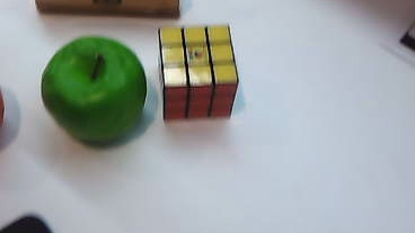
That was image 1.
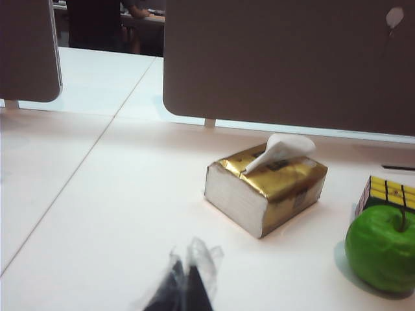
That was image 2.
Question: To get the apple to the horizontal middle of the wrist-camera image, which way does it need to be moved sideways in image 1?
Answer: Right

